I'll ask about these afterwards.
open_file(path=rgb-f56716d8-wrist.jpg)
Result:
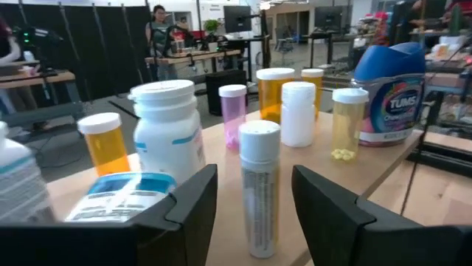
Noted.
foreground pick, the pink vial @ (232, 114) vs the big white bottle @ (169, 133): big white bottle
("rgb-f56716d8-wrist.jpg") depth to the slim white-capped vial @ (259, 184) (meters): 0.111
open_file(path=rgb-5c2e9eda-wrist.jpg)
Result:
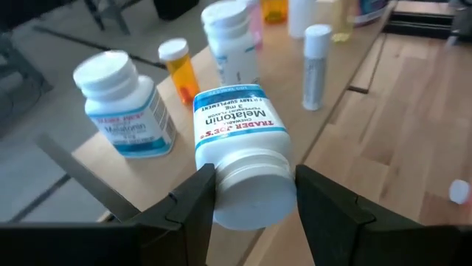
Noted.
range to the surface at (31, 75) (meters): 2.252
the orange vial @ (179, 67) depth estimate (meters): 0.221
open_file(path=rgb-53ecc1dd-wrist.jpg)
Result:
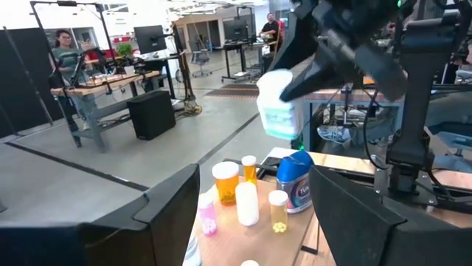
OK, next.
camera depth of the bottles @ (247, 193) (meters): 0.354
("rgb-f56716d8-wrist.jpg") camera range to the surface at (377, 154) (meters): 0.217
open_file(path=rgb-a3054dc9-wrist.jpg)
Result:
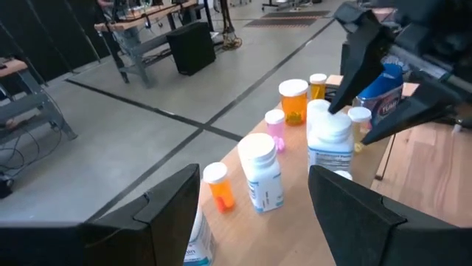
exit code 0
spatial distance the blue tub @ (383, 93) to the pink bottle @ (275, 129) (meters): 0.148
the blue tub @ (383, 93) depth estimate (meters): 0.310
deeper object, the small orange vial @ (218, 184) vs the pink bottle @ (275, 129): pink bottle
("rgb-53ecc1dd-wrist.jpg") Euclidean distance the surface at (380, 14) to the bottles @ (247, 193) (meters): 0.271
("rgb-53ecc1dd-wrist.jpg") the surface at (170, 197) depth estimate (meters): 0.071
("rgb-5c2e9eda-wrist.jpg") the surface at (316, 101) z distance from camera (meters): 0.210
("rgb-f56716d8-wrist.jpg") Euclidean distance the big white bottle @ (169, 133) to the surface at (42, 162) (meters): 2.836
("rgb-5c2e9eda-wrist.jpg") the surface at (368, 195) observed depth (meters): 0.307
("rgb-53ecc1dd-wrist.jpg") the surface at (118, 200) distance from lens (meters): 2.049
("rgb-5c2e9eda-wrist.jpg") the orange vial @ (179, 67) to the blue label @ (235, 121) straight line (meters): 0.130
